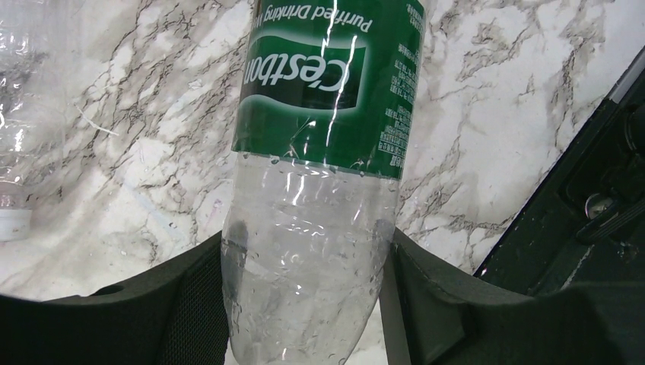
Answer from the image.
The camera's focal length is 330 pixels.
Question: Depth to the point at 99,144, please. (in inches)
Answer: 10.1 inches or so.

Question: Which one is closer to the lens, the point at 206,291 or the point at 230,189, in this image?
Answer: The point at 206,291, I think.

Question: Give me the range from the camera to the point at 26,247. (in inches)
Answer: 9.5 inches, roughly.

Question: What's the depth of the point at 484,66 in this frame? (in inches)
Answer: Looks like 11.7 inches.

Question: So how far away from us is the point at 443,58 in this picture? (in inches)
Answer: The depth is 11.6 inches.

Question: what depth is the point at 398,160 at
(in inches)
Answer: Roughly 4.1 inches.

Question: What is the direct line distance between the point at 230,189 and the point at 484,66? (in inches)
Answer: Roughly 9.8 inches.

